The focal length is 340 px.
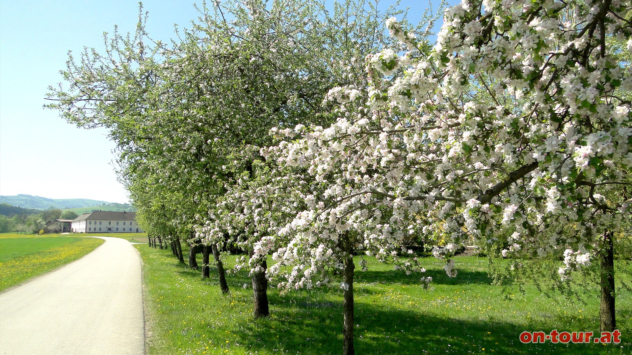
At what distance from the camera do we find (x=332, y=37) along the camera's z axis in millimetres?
10578

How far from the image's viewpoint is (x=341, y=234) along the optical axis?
714cm

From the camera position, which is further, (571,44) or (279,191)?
(279,191)

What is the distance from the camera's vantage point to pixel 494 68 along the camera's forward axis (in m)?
3.50

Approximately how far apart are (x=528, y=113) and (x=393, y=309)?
11.3 m

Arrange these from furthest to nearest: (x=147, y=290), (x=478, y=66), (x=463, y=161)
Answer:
(x=147, y=290) > (x=463, y=161) > (x=478, y=66)

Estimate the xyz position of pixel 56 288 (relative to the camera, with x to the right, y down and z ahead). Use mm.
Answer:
(-12817, 5495, 16688)

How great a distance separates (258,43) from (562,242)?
29.3 feet

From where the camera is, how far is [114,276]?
21234 millimetres

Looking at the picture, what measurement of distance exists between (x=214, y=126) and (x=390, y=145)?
254 inches

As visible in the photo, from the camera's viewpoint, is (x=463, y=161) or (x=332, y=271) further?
(x=332, y=271)

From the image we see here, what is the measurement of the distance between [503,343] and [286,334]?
6.03 meters

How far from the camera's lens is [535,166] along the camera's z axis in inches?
163

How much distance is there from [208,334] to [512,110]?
368 inches

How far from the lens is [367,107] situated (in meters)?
4.75

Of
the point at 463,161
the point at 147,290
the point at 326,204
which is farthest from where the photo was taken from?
the point at 147,290

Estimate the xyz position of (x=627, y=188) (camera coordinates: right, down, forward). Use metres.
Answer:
(6.86, 0.24, 7.45)

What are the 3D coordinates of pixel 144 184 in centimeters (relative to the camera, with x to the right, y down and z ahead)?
(-665, 26, 1311)

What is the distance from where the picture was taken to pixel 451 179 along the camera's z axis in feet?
15.9

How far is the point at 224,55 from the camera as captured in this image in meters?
9.83

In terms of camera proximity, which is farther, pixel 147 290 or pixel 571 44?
pixel 147 290

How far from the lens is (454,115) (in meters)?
5.04

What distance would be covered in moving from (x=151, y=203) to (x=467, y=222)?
22888mm
